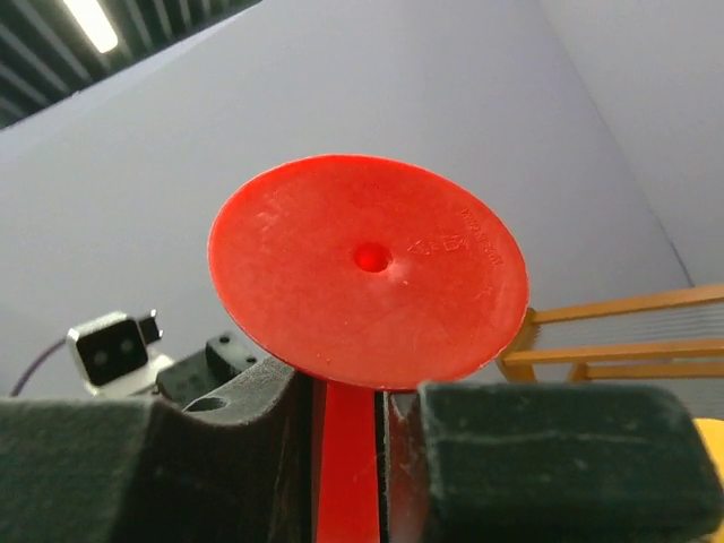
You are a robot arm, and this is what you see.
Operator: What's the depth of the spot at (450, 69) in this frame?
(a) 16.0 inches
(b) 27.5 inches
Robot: b
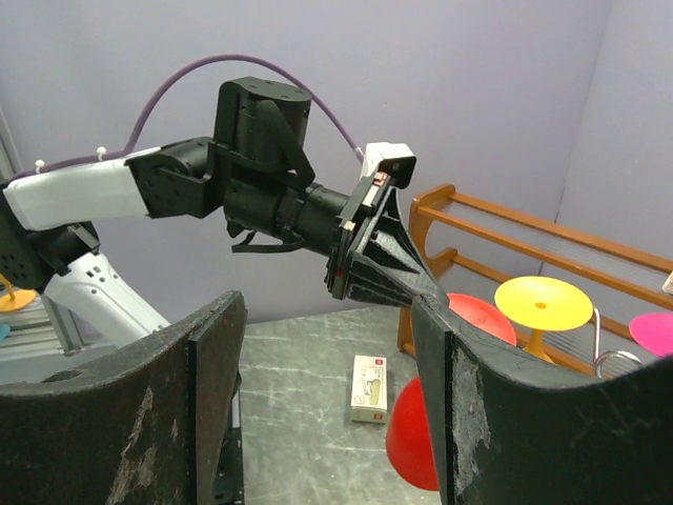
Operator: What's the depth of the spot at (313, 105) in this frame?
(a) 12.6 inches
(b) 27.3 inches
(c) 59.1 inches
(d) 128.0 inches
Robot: b
